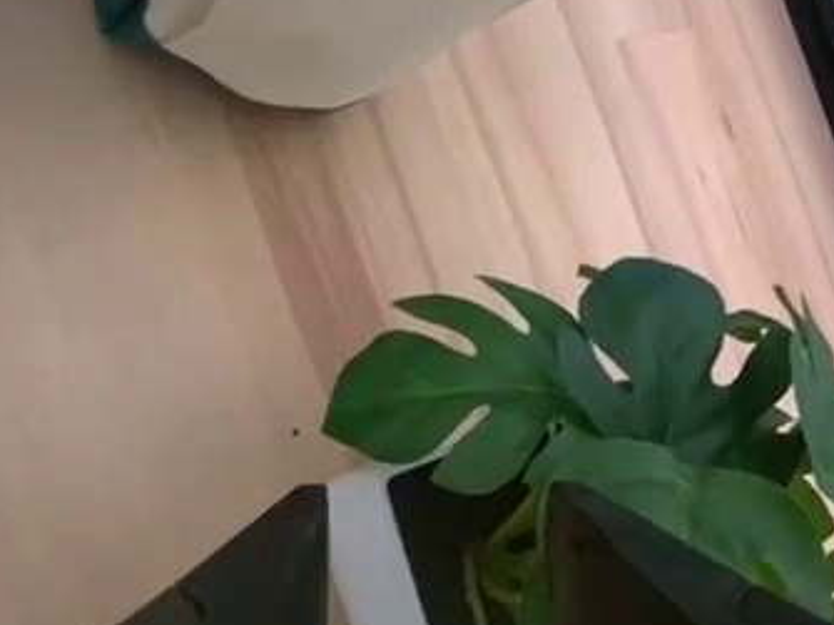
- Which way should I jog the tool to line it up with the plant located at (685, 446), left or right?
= right
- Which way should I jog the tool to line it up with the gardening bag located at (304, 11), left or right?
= left
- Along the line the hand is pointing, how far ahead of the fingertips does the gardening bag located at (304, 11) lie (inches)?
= 4.5
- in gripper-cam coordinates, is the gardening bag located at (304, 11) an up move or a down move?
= up
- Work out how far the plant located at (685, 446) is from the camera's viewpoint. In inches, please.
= 5.6
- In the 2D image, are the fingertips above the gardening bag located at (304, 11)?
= no
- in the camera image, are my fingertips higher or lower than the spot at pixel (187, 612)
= higher
